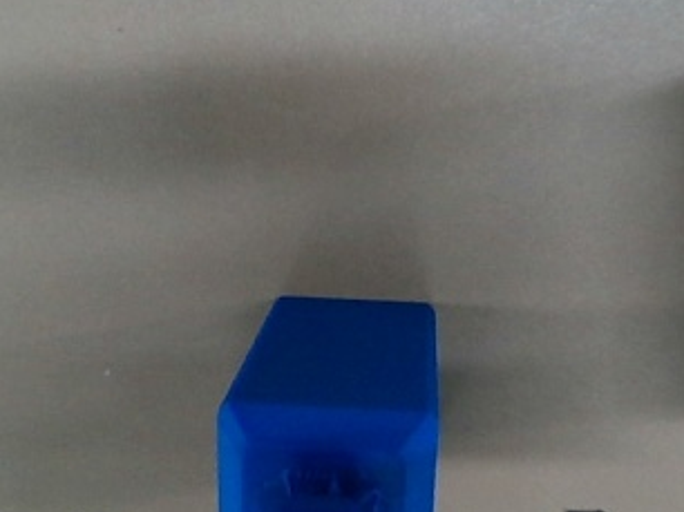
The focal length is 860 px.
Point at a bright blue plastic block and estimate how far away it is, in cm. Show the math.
Location: (331, 403)
Opposite edges: (220, 453), (437, 453)
Span in the image = 437 - 220 = 217 px
True span ≈ 4.5 cm
Depth = focal length × true span / span in the image = 860 × 4.5 / 217 = 17.8 cm
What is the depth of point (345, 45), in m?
0.22
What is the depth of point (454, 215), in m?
0.23
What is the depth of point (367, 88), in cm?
22.4
